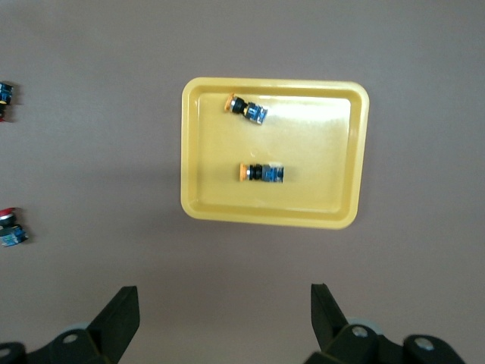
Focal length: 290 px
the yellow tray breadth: 33.1 centimeters
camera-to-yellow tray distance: 54.9 centimeters
